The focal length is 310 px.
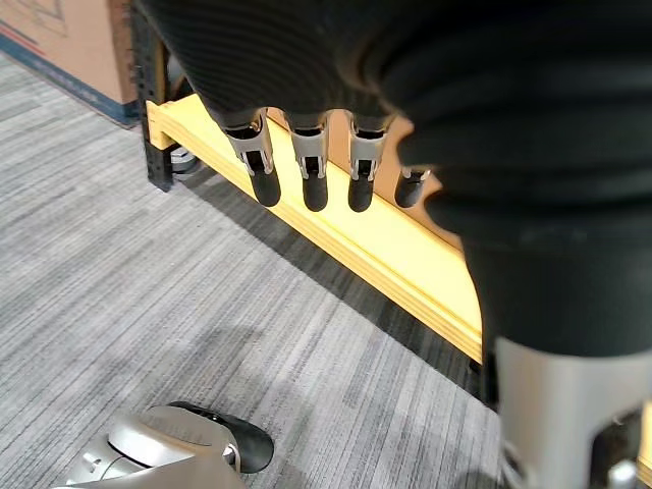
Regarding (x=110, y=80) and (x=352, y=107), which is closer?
(x=352, y=107)

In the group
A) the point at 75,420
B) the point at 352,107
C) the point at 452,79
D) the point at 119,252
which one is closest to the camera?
the point at 452,79

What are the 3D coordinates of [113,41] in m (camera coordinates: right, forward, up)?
(-0.422, 0.573, 0.410)

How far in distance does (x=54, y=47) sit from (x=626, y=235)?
0.991 meters

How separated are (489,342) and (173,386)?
0.522 m

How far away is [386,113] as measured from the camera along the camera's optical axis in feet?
0.296

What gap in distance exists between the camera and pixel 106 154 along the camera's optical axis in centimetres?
61.2

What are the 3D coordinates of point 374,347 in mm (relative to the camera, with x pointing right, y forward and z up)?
(78, 620, -184)

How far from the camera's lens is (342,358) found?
58.4cm

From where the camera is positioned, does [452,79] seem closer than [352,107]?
Yes

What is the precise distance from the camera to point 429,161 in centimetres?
5.9

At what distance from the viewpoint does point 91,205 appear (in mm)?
560

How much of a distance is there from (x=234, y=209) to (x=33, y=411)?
0.436 m

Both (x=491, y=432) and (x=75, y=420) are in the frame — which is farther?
(x=491, y=432)

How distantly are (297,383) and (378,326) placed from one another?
8.08 inches

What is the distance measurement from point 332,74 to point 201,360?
0.523 metres

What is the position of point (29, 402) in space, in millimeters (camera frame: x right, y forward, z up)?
(-409, 402, -194)

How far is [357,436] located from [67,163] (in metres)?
0.738

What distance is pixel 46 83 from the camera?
0.622m

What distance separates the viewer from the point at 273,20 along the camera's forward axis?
5.5 centimetres

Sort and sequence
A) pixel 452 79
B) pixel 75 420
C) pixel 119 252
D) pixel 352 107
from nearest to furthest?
1. pixel 452 79
2. pixel 352 107
3. pixel 75 420
4. pixel 119 252

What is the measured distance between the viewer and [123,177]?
23.79 inches

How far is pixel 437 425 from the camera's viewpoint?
0.601m
